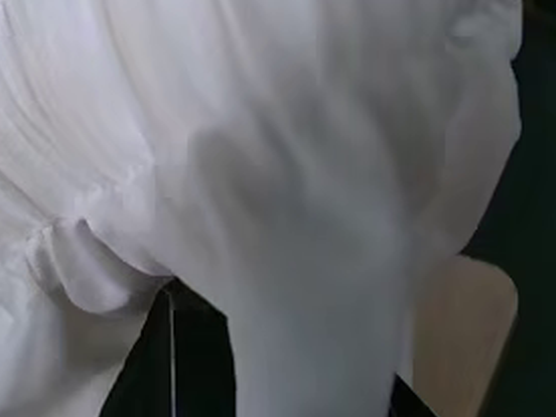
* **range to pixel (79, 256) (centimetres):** 8.3
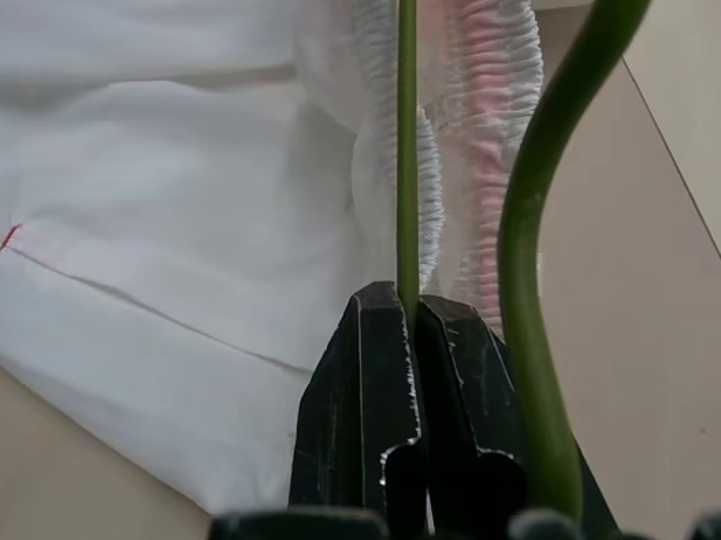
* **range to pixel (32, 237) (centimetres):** 18.9
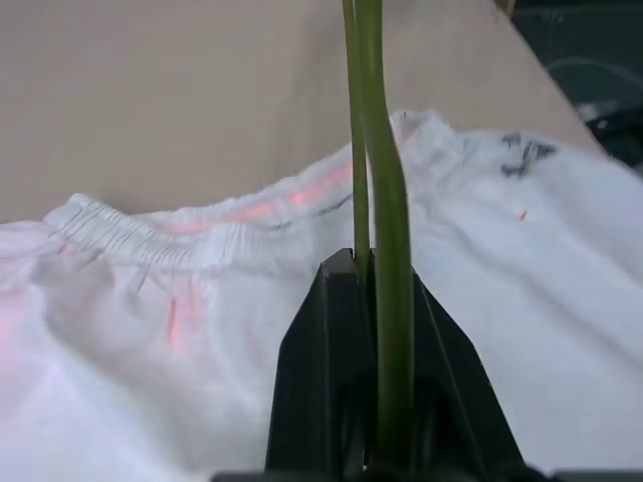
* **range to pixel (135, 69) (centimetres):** 28.5
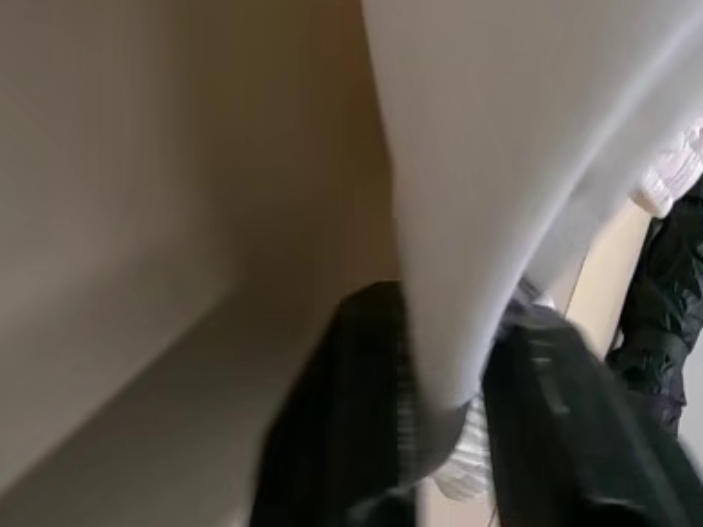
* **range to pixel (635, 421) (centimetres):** 6.6
